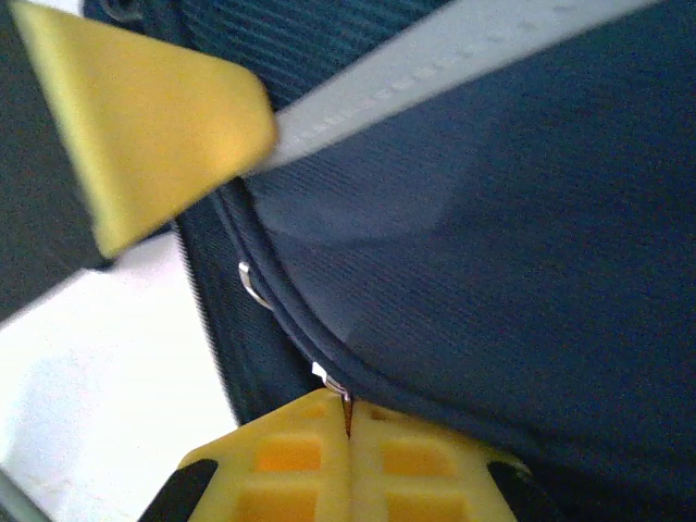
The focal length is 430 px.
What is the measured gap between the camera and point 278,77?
3.12 inches

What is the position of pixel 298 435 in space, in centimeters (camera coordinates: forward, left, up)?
(7.1, 0.8, -2.9)

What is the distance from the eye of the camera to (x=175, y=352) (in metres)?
0.208

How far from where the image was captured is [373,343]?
0.265ft

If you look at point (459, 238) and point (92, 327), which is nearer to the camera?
point (459, 238)

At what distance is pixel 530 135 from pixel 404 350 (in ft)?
0.139

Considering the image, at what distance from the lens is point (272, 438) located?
7.1 cm

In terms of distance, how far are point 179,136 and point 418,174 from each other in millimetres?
40

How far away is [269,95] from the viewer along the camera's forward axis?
8.1cm

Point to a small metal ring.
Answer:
(252, 285)

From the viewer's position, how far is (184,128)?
0.071m

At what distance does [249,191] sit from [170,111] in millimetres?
24

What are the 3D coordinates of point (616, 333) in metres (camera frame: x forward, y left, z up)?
(0.069, -0.044, -0.012)

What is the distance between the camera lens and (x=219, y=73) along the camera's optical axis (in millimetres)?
75

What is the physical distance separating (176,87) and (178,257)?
0.147 m

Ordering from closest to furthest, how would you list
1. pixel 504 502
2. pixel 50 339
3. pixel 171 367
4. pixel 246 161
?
pixel 504 502
pixel 246 161
pixel 171 367
pixel 50 339

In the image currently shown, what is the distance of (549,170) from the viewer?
0.205 feet

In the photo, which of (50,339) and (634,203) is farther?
(50,339)
